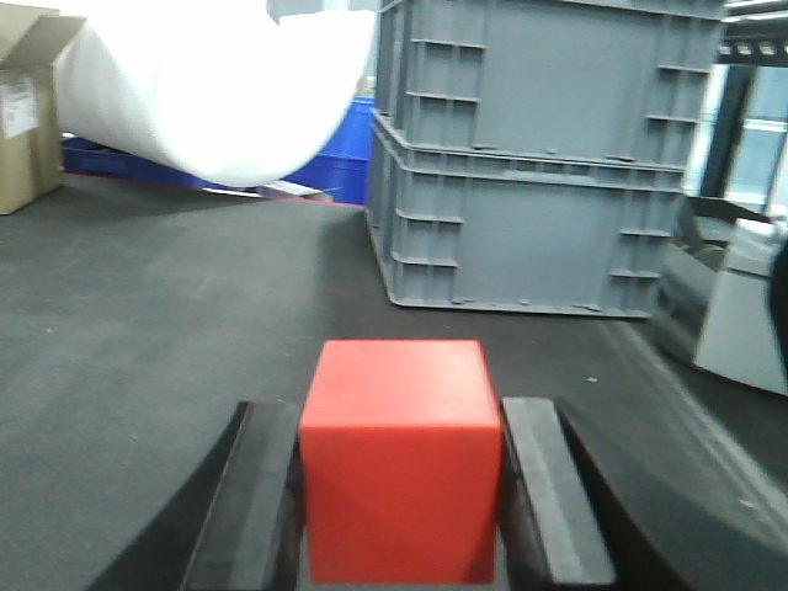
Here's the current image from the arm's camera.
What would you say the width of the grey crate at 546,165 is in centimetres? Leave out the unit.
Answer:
21.7
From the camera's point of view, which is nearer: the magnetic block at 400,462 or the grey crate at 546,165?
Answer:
magnetic block
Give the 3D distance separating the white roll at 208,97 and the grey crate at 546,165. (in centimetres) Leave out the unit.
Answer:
69.5
